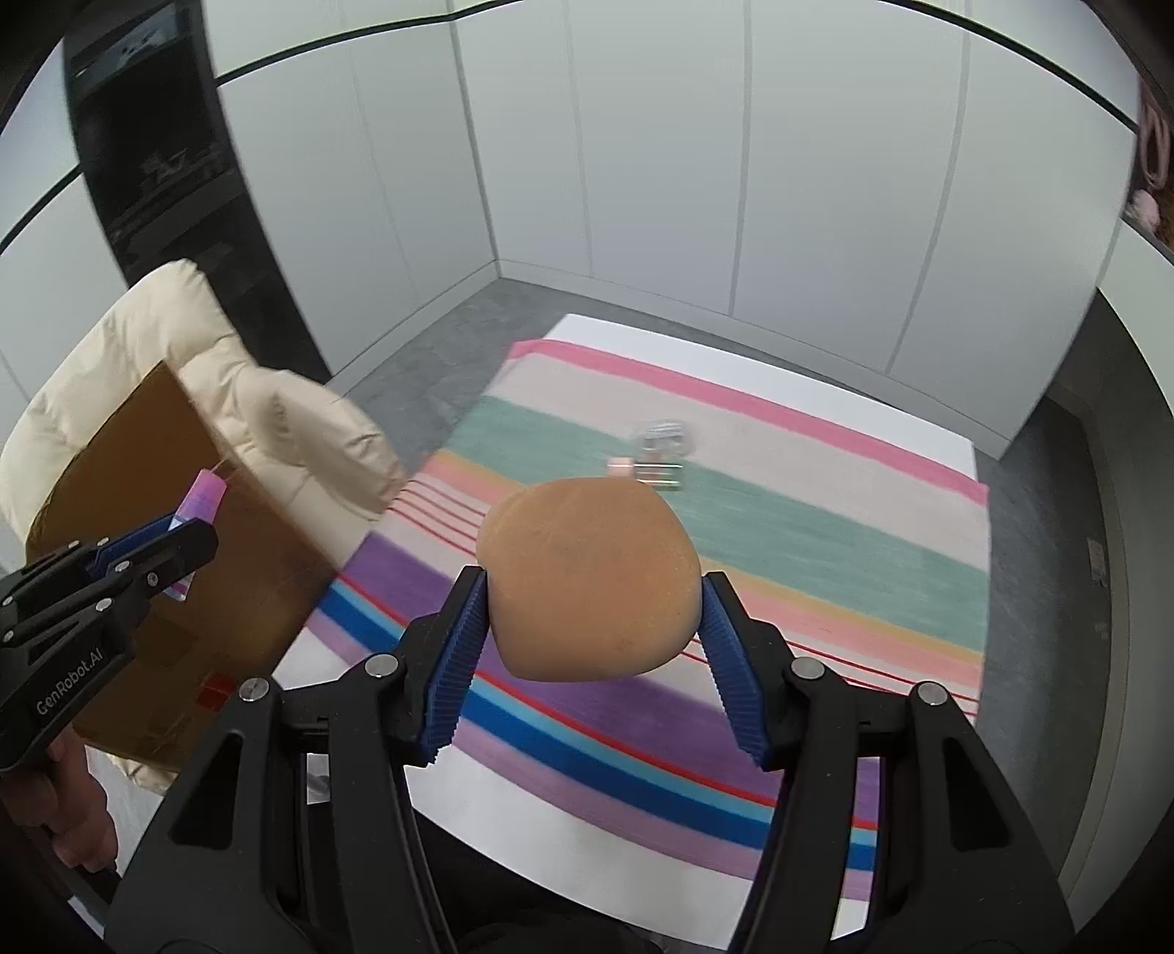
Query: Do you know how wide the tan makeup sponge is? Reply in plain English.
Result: For the tan makeup sponge, the width is 5.4 cm.
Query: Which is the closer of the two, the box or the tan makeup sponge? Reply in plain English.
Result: Of the box and the tan makeup sponge, the lower depth value goes to the tan makeup sponge.
